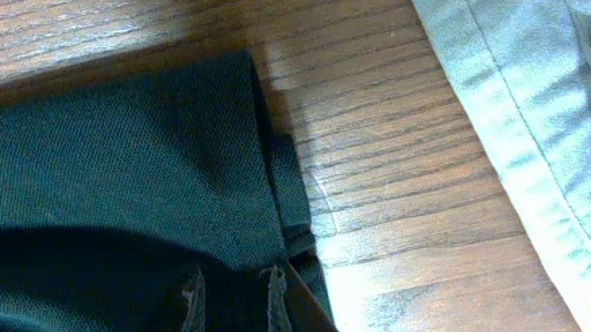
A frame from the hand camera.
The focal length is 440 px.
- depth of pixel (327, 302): 16.3 centimetres.
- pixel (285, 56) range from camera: 12.2 centimetres.
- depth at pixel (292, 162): 13.1 centimetres.
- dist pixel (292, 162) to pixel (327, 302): 6.1 centimetres.
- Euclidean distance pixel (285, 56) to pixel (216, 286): 7.4 centimetres.
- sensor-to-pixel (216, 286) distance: 13.8 centimetres.
